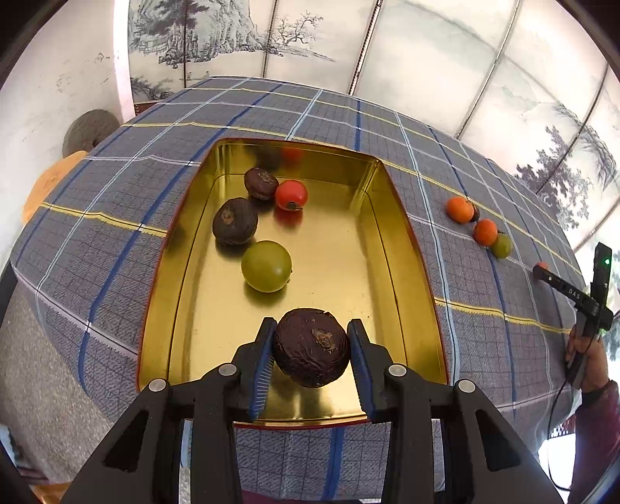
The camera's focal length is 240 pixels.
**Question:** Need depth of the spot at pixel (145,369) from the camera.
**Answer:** 9.6 centimetres

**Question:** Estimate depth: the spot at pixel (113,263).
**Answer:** 16.3 centimetres

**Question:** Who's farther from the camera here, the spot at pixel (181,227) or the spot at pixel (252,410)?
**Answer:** the spot at pixel (181,227)

